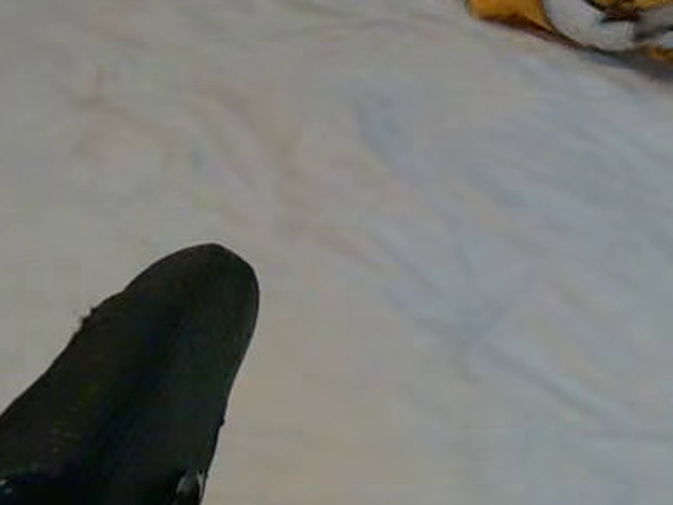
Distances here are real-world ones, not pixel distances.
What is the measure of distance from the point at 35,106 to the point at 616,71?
451 millimetres

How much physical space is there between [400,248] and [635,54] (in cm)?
32.2

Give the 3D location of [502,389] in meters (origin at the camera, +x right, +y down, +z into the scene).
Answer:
(0.075, 0.062, 0.311)

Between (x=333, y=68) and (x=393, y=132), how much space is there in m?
0.118

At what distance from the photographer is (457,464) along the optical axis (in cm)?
28.5

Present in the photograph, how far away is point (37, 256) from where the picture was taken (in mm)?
405

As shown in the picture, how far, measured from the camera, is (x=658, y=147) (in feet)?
1.502

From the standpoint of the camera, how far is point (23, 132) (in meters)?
0.520

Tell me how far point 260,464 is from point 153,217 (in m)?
0.191

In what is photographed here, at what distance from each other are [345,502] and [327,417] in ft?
0.134

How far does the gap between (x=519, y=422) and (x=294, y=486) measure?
9.7cm

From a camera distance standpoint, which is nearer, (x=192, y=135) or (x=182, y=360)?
(x=182, y=360)

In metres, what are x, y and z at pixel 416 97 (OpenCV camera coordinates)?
(0.061, -0.118, 0.532)

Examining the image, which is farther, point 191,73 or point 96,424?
point 191,73

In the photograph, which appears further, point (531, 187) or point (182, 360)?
point (531, 187)

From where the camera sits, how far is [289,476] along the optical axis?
11.28 inches

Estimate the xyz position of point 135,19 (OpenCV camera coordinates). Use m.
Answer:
(-0.188, -0.220, 0.687)

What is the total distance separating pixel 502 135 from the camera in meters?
0.483

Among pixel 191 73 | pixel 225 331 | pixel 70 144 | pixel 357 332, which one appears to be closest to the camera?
pixel 225 331

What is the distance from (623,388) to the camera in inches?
12.06

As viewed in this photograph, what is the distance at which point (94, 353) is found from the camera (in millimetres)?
74

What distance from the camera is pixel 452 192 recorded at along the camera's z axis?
1.418ft

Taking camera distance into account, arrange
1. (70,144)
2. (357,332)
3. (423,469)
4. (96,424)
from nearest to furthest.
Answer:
(96,424)
(423,469)
(357,332)
(70,144)
